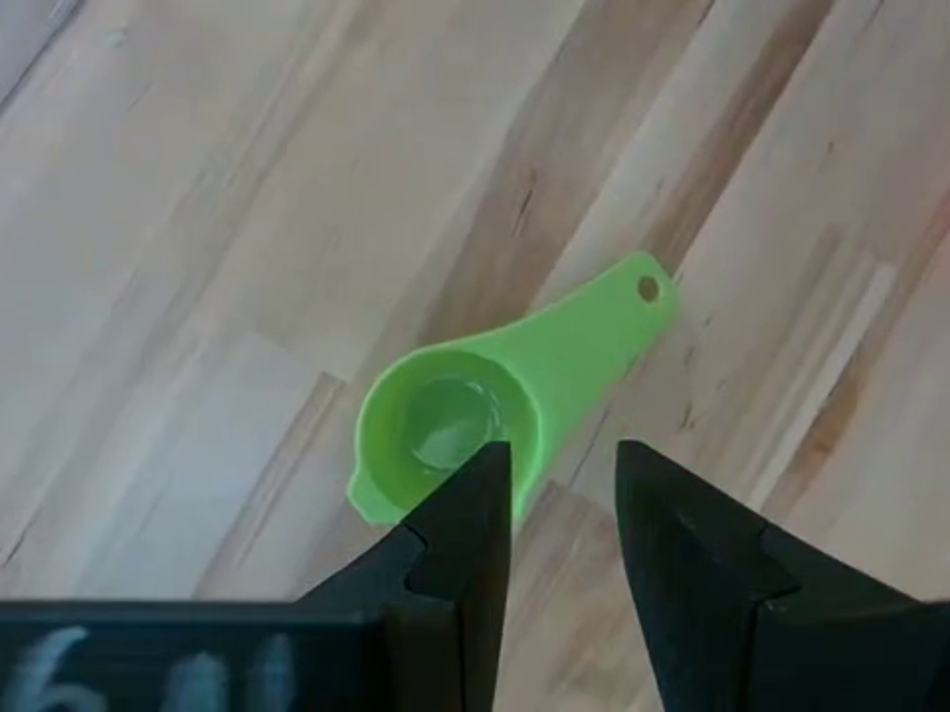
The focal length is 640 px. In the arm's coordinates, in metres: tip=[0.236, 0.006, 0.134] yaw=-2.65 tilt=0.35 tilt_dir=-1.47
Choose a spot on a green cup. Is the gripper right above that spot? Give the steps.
Green cup: pixel (468, 412)
Where the gripper would land: (488, 402)
Error right in the picture: about -0.008 m
Error up in the picture: about -0.004 m
Picture right, in the arm's axes = (cos(yaw), sin(yaw)) = (cos(-2.65), sin(-2.65)) = (-0.882, -0.472)
Picture up, in the arm's axes = (-sin(yaw), cos(yaw)) = (0.472, -0.882)
Move = error right * picture right + error up * picture up = -0.008 * (-0.882, -0.472) + (-0.004) * (0.472, -0.882) = (0.005, 0.007) m
Target = tip + move = (0.236, 0.006) + (0.005, 0.007) = (0.241, 0.013) m
Distance to move = sqrt(0.005^2 + 0.007^2) = 0.009 m
Lined up (within 0.02 m)? 0.009 < 0.02, so yes
